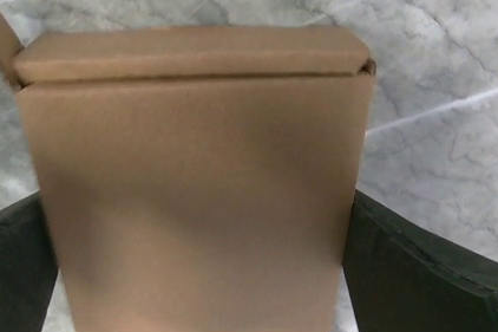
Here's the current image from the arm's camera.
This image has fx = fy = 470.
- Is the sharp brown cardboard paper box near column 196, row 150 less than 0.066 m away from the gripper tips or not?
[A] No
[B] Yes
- B
